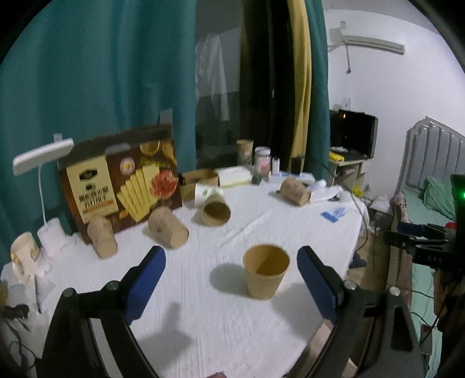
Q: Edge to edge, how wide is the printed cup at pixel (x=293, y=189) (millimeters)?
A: 71
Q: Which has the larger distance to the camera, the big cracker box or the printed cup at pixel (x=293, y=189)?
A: printed cup
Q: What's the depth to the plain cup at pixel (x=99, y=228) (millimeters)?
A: 333
